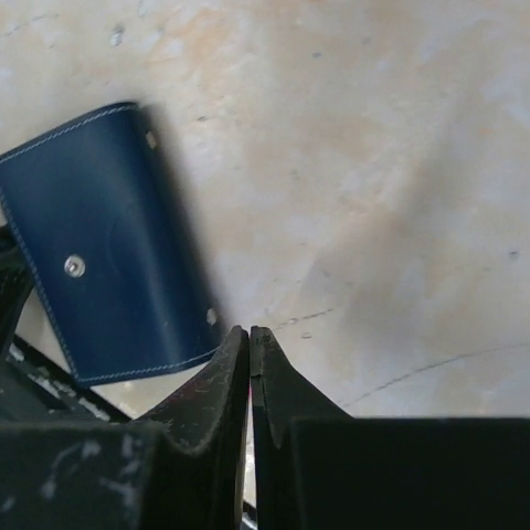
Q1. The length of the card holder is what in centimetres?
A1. Roughly 10.3 centimeters at its longest.

